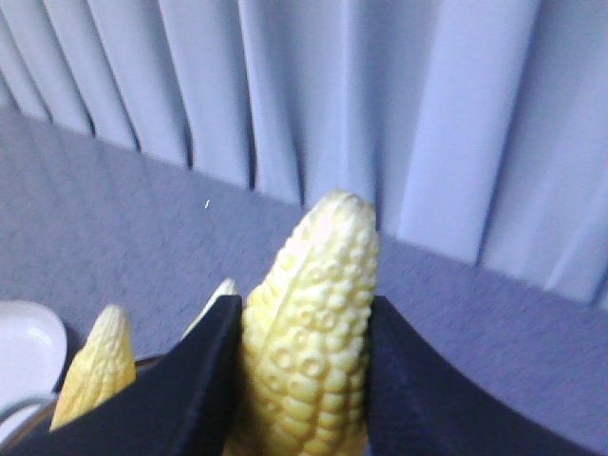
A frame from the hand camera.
camera depth of the surface at (150, 266) - 612 millimetres
depth reading for the surface at (187, 48) - 610 millimetres
shallower of the surface at (269, 20) and the surface at (214, 78) - the surface at (269, 20)
farther one between the surface at (183, 205) and the surface at (481, 264) - the surface at (183, 205)
the surface at (551, 128) depth value - 443 millimetres
